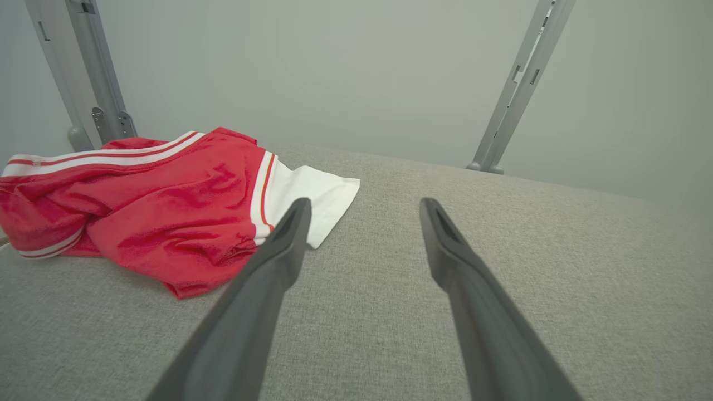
> Compute the depth of the point at (x=170, y=308) in camera coordinates.
Roughly 7.4in.
> Say which is more distant from the camera: the point at (x=501, y=298) or the point at (x=257, y=210).
My answer is the point at (x=257, y=210).
> the depth at the point at (x=291, y=184)?
About 12.2in.
> What is the direct line distance between the point at (x=249, y=171) and the point at (x=84, y=289)?
I'd say 6.4in.
> If you stretched a string from the point at (x=170, y=308) straight to the point at (x=501, y=298), how long would it be?
Around 8.5in.
> How far from the camera would you say the point at (x=84, y=289) is?
I'd say 7.6in.
